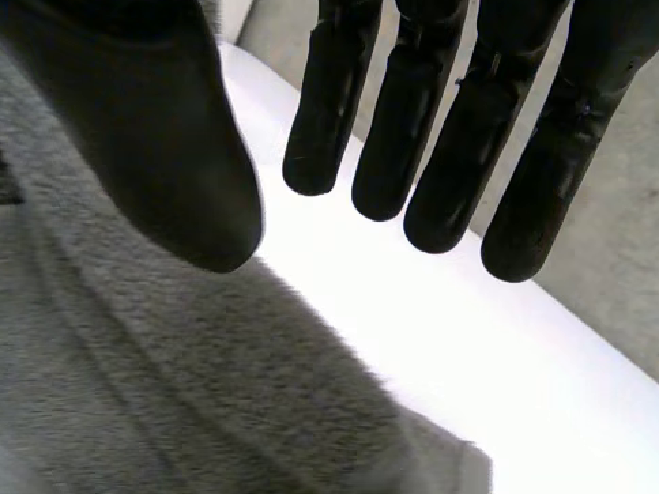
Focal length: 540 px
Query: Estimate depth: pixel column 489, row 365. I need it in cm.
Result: 43 cm
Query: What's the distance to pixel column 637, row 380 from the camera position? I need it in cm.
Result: 52 cm
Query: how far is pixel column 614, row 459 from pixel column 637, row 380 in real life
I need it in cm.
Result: 16 cm
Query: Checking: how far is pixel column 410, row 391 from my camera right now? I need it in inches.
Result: 14 in
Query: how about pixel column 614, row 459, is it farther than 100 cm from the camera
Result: Nope
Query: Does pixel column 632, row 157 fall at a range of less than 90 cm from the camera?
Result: Yep
